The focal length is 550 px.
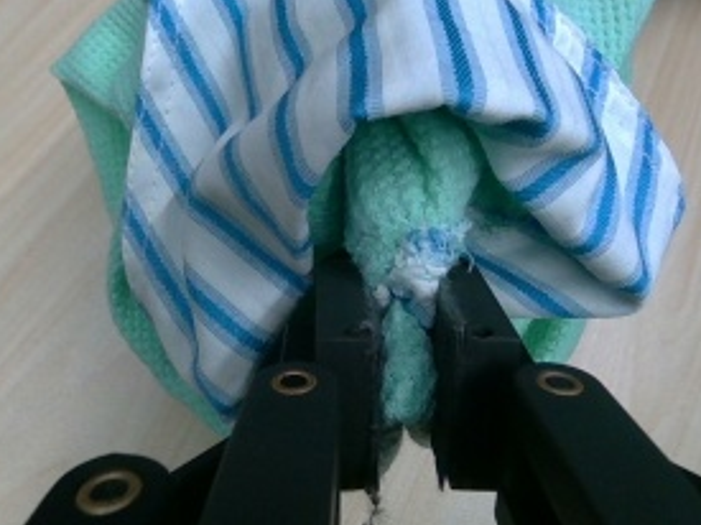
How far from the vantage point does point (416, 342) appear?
91 millimetres

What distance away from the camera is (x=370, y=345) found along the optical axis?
7.8 cm

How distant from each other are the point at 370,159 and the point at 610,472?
2.23 inches

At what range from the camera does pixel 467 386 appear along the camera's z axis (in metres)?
0.079

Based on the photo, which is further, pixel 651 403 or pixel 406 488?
pixel 651 403

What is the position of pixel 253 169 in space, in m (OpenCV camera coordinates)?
(-0.015, -0.014, 0.084)

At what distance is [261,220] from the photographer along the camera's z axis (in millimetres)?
89

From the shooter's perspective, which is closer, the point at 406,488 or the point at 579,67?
the point at 579,67

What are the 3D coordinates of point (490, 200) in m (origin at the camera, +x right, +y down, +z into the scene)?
(0.024, -0.011, 0.095)

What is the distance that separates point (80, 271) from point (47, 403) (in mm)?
44

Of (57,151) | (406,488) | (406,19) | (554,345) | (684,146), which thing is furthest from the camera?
(684,146)

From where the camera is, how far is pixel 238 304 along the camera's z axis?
0.306ft

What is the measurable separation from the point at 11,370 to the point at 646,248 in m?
0.181

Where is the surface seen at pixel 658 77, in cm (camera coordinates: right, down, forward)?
(14.4, -8.7, 25.8)

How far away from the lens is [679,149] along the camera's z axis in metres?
0.245

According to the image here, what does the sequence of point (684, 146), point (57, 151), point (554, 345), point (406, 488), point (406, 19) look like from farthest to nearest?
point (684, 146), point (57, 151), point (406, 488), point (554, 345), point (406, 19)

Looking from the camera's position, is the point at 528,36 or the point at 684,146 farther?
the point at 684,146

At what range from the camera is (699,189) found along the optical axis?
0.238m

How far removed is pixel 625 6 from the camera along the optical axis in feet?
0.346

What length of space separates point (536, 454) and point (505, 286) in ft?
0.136

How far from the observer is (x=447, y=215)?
92 mm

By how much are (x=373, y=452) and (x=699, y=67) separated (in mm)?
274

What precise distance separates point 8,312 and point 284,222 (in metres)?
0.140
